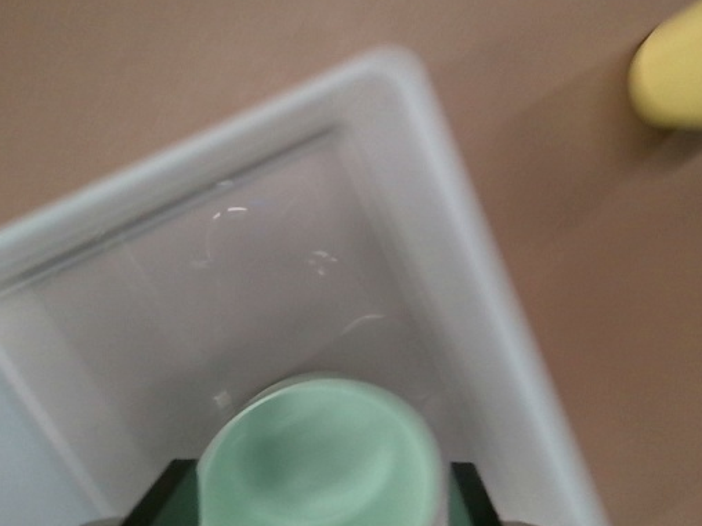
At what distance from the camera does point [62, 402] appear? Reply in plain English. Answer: The picture puts point [62, 402] at a depth of 287 millimetres.
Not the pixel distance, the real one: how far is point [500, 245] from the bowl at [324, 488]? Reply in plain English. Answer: distance from point [500, 245] to the bowl at [324, 488] is roughly 180 millimetres
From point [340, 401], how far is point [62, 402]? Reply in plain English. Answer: Between point [340, 401] and point [62, 402], the distance is 152 millimetres.
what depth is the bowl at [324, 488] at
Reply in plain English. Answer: Along the camera's viewing axis, the bowl at [324, 488] is 319 millimetres out.
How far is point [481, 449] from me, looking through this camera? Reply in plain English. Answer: The camera is separated from point [481, 449] by 332 millimetres.
